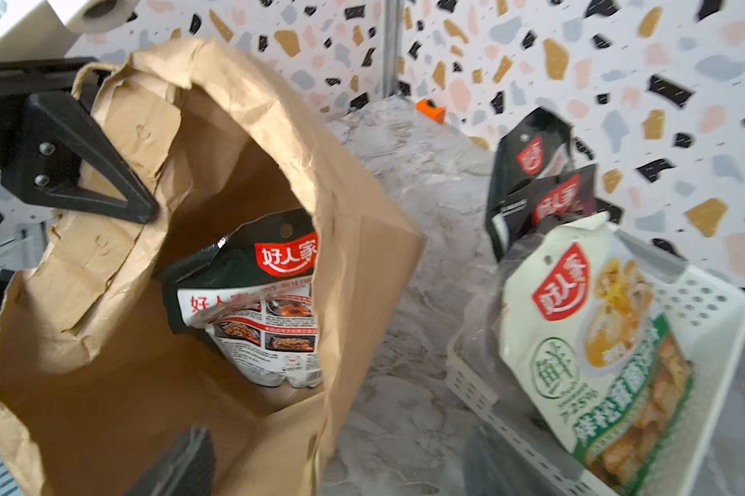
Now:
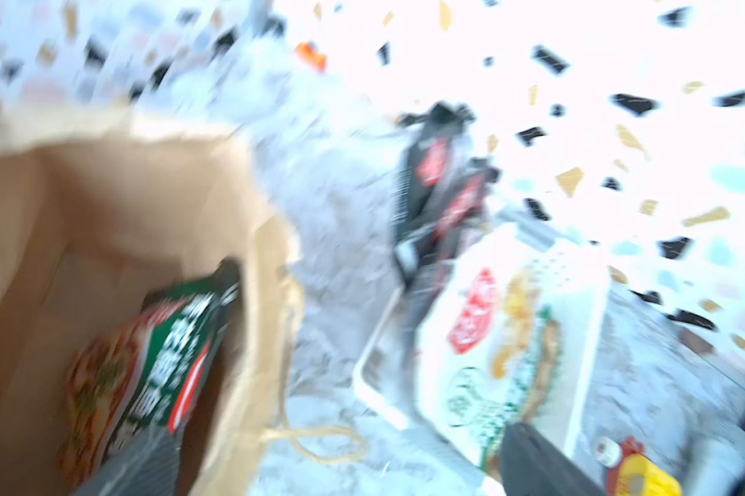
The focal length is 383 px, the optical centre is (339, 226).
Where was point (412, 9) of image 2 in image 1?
[524, 61]
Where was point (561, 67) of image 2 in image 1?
[683, 96]
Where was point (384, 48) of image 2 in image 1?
[498, 98]
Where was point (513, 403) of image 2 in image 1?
[618, 403]
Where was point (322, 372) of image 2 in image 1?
[418, 361]
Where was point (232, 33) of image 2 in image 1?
[366, 94]
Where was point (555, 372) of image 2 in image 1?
[684, 404]
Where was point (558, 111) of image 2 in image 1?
[684, 141]
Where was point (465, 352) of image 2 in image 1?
[554, 320]
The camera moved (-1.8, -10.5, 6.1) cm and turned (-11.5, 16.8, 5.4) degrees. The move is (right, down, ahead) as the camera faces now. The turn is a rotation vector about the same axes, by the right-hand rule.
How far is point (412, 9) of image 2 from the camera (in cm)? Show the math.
In image 1: (524, 61)
Lens distortion: small, but non-square pixels can throw off triangulation
Depth by eye ≈ 57.2 cm
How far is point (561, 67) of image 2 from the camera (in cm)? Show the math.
In image 1: (683, 96)
Lens distortion: small, but non-square pixels can throw off triangulation
Depth by eye ≈ 48.5 cm
